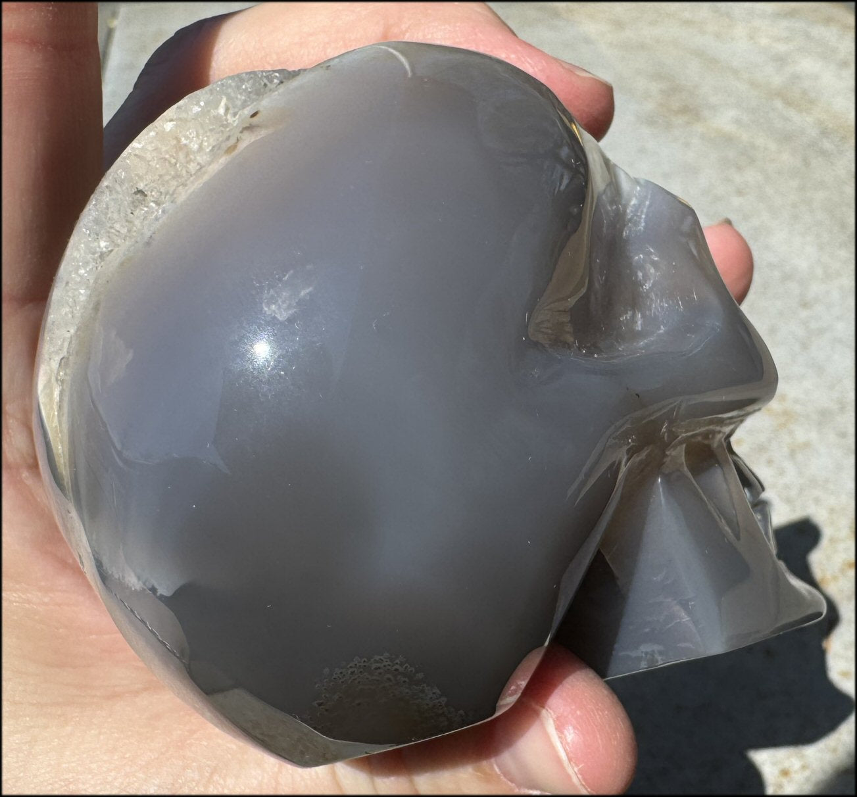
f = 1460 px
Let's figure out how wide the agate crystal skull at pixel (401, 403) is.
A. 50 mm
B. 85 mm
B. 85 mm
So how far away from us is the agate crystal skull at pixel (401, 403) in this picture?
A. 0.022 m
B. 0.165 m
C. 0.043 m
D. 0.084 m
B. 0.165 m
